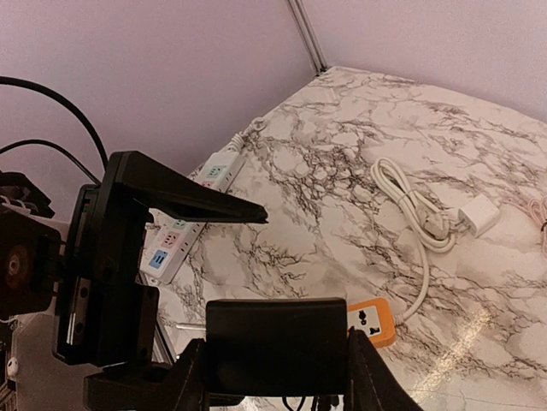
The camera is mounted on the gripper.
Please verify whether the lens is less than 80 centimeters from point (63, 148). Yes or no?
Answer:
Yes
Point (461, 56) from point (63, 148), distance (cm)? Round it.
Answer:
Approx. 87 centimeters
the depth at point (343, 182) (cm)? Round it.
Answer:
Approx. 47 centimeters
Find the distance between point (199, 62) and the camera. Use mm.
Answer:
Approx. 657 millimeters
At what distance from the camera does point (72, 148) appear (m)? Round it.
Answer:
Approx. 0.57 meters
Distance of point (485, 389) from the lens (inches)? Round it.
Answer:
Approx. 8 inches
